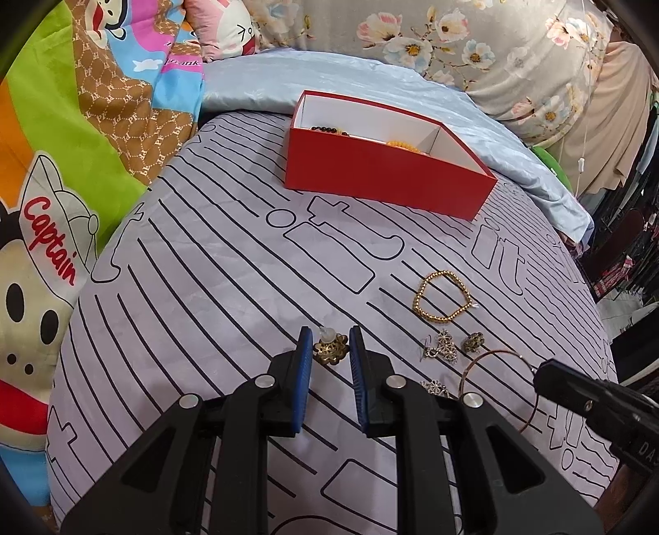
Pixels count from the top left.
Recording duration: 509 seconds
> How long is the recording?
The recording is 509 seconds long.
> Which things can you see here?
There is an open box, several pieces of jewelry, a patterned sheet, colorful cartoon fabric, a floral cloth and a two-jawed gripper.
> How far does the surface at (148, 270) lie from the point of view of this shot in m?
Looks like 0.152 m.
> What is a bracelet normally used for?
A bracelet is normally worn around the wrist as decoration.
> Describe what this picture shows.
A black gripper with blue-lined jaws is at a small ornate piece of jewelry above a line-patterned sheet, with more jewelry and an open red box nearby.
